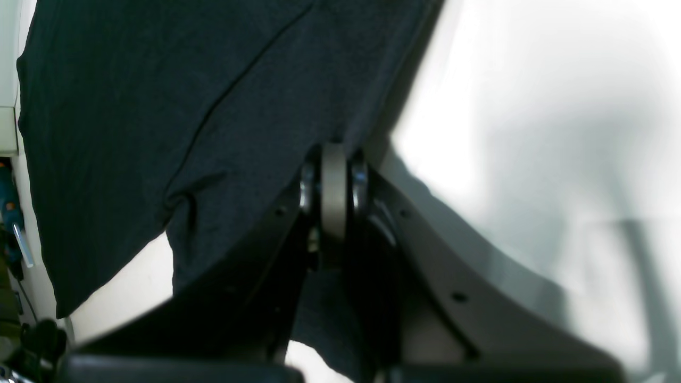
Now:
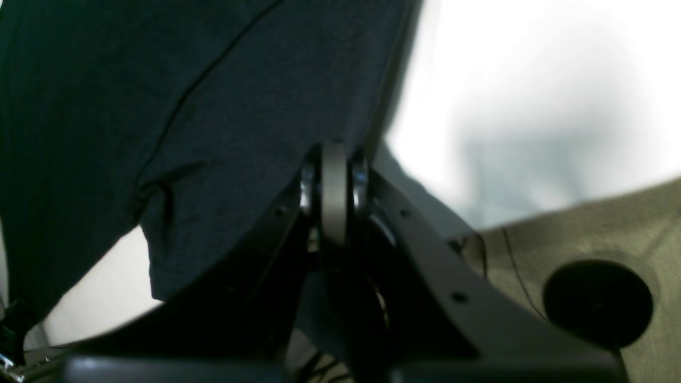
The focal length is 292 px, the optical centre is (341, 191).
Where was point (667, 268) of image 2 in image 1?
out of view
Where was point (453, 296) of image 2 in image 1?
on the gripper
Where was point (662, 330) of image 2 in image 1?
out of view
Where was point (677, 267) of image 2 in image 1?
out of view
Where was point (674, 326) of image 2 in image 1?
out of view
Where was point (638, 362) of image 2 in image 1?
out of view
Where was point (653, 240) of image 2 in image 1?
out of view
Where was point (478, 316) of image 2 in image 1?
on the gripper
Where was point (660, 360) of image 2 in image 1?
out of view
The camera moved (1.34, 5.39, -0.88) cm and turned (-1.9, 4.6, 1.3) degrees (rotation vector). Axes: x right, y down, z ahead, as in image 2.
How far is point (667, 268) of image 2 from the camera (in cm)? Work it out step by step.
Same point in image 1: out of view, so can't triangulate
Depth ≈ 57.1 cm
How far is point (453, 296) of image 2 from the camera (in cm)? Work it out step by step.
Same point in image 1: it moves with the camera, so can't triangulate
Depth ≈ 5.7 cm
